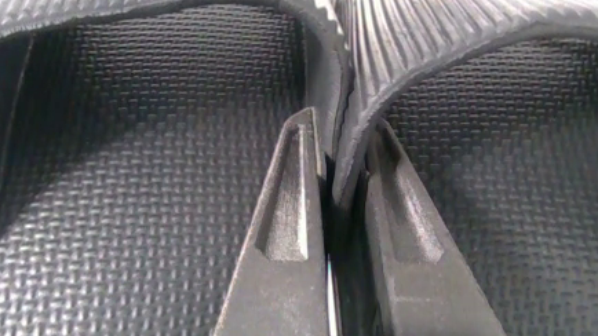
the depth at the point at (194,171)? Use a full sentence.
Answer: The point at (194,171) sits 15.1cm from the camera.
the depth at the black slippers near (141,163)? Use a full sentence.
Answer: The black slippers near (141,163) sits 15.1cm from the camera.
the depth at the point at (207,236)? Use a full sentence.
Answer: The point at (207,236) sits 14.2cm from the camera.
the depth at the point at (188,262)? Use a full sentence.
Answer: The point at (188,262) sits 13.9cm from the camera.
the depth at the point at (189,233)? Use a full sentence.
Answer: The point at (189,233) sits 14.2cm from the camera.
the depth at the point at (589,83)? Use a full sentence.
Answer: The point at (589,83) sits 16.8cm from the camera.
